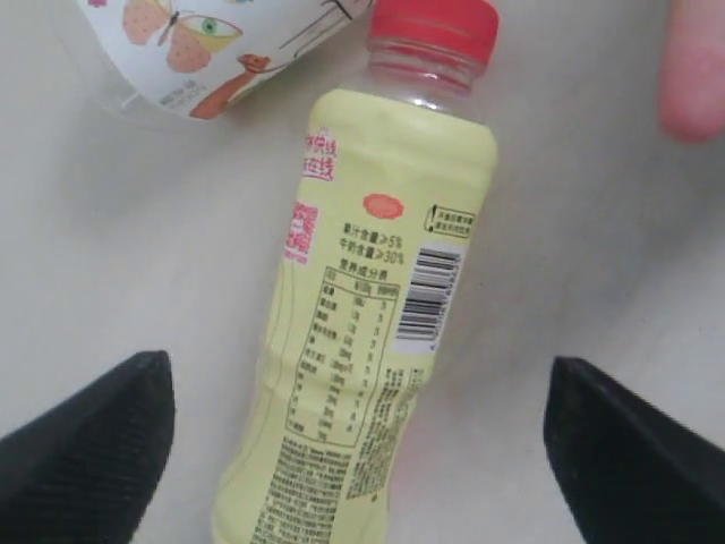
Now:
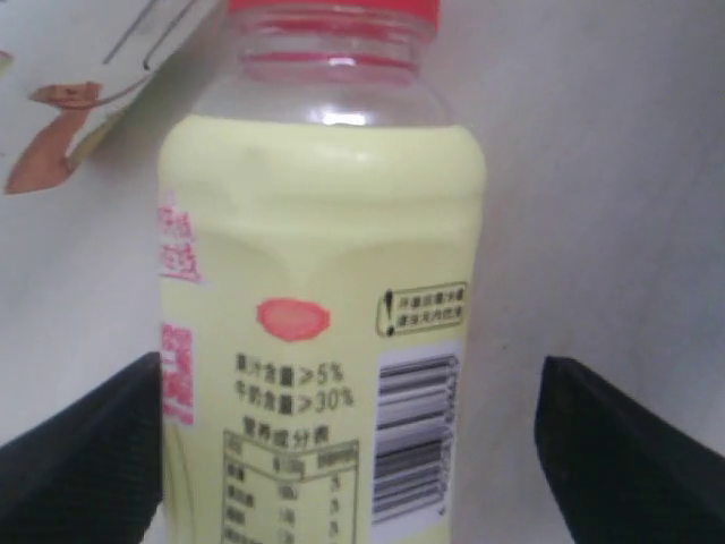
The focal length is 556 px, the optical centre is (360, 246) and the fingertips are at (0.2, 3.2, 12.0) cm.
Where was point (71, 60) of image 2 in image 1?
[267, 42]
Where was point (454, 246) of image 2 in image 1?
[474, 191]
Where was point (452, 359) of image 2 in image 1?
[457, 258]
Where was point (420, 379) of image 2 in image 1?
[439, 263]
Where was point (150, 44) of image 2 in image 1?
[304, 43]
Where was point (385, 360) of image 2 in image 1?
[424, 245]
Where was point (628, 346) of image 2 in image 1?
[558, 297]
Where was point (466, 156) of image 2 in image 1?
[489, 144]
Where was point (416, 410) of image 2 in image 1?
[432, 280]
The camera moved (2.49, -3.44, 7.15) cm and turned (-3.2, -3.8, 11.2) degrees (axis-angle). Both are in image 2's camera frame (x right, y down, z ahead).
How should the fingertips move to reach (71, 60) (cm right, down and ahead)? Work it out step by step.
In image 1: (267, 42)
Lens distortion: small
Corrected for the turn = (267, 42) rotated by (3.2, 3.8, -11.2) degrees = (262, 28)
Parallax in x = 262 − 71 = 191 px
Pixels from centre = 262 − 360 = -98 px
Depth = (focal length × move right − pixels from centre × move ahead) / parallax = (556 × 2.49 − (-98) × 7.15) / 191 = (1384.44 − (-700.7)) / 191 = 2085.14 / 191 = 10.9 cm
Right of the camera = (x − centre x) × depth / focal length = (71 − 360) × 10.9 / 556 = -5.7 cm
Down from the camera = (y − centre y) × depth / focal length = (60 − 246) × 10.9 / 556 = -3.6 cm
From the fingertips = (right, down, depth) − fingertips = (-5.7, -3.6, 10.9) − (0.2, 3.2, 12.0) = (-5.9, -6.8, -1.1) cm
Between the fingers? no
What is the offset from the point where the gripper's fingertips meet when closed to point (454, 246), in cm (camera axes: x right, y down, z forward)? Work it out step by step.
In image 1: (474, 191)
Lens distortion: small
Corrected for the turn = (474, 191) rotated by (3.2, 3.8, -11.2) degrees = (498, 133)
Parallax in y = 133 − 246 = -113 px
Pixels from centre = 133 − 246 = -113 px
Depth = (focal length × move down − pixels from centre × move ahead) / parallax = (556 × (-3.44) − (-113) × 7.15) / (-113) = (-1912.64 − (-807.95)) / (-113) = -1104.69 / (-113) = 9.8 cm
Right of the camera = (x − centre x) × depth / focal length = (454 − 360) × 9.8 / 556 = 1.7 cm
Down from the camera = (y − centre y) × depth / focal length = (246 − 246) × 9.8 / 556 = 0.0 cm
From the fingertips = (right, down, depth) − fingertips = (1.7, 0.0, 9.8) − (0.2, 3.2, 12.0) = (1.5, -3.2, -2.2) cm
Between the fingers? no
